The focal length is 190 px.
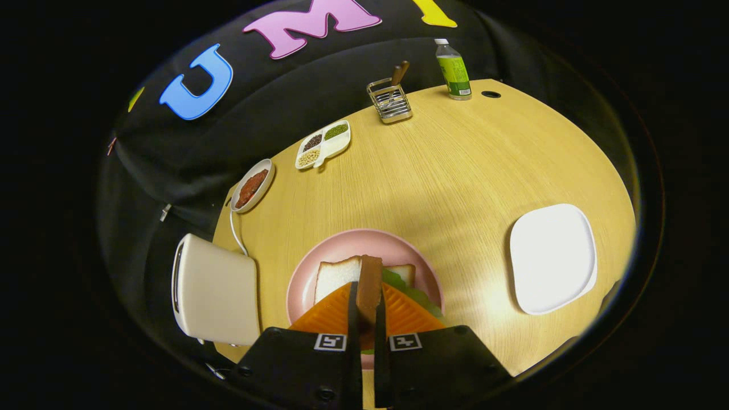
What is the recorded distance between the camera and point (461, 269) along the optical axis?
0.19m

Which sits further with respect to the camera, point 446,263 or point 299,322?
point 446,263

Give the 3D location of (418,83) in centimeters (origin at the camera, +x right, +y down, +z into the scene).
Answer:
(16.1, -48.4, 45.3)

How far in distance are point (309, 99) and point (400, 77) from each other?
0.33 m

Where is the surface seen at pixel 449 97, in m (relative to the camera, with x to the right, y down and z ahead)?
(0.208, -0.345, 0.363)

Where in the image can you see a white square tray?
[552,259]

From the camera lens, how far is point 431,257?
0.21m

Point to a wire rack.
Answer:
(389, 101)

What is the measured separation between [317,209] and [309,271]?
0.14 meters

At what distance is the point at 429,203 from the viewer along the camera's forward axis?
0.24 m

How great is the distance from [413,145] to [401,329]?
32.3 cm

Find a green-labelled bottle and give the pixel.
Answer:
[454,70]

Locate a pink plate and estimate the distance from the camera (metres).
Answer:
(342,245), 0.240 metres

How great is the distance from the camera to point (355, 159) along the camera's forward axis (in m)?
0.36

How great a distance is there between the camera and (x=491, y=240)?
0.609ft

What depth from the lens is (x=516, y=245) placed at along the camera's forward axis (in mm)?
162

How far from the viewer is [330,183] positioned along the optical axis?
1.154 ft

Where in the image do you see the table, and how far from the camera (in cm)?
(455,171), 25.3 cm

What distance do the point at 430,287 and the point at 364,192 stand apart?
196 mm

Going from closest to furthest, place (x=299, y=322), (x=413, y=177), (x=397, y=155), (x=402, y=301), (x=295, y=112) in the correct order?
(x=299, y=322), (x=402, y=301), (x=413, y=177), (x=397, y=155), (x=295, y=112)

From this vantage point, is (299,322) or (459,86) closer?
(299,322)

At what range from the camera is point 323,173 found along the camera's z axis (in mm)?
379

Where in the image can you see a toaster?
(213, 296)
